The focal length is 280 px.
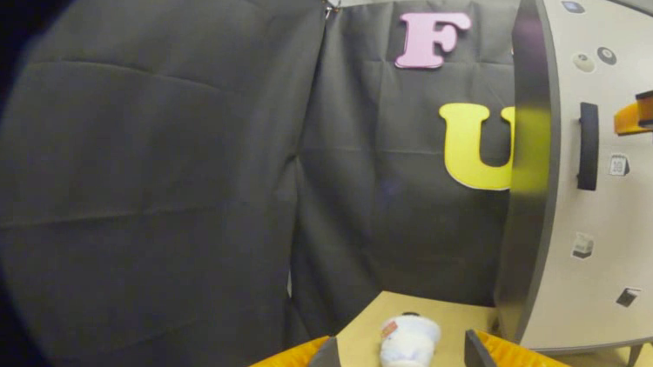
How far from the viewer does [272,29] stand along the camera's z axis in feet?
3.045

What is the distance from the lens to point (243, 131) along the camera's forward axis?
0.878 meters

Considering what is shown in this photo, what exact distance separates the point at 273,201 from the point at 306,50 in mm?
706

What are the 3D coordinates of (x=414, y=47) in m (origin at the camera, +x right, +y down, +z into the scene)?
(0.310, -0.623, 0.942)

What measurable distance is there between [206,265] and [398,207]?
66.9cm

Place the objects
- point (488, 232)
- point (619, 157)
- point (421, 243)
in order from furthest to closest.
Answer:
point (421, 243) → point (488, 232) → point (619, 157)

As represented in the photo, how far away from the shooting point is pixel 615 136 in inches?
9.62

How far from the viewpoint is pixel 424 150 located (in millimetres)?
894

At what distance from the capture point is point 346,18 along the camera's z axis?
109.2cm

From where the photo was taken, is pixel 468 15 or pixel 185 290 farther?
pixel 468 15

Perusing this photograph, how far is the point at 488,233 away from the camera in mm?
788

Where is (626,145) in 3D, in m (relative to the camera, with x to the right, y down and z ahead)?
(0.449, -0.082, 0.234)

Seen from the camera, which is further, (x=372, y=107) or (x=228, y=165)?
(x=372, y=107)

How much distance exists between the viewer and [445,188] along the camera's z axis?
0.853 m

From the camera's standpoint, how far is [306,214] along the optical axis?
106.3cm

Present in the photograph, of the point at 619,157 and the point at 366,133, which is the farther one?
the point at 366,133

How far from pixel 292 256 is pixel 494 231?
77.4 centimetres

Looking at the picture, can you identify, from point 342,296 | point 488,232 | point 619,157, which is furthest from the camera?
point 342,296

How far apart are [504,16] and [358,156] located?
0.925 m

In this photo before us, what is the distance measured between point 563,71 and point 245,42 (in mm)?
944

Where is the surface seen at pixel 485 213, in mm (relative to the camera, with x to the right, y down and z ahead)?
(514, 110, 793)

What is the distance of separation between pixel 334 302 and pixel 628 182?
1.061 meters

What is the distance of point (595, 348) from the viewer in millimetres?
239
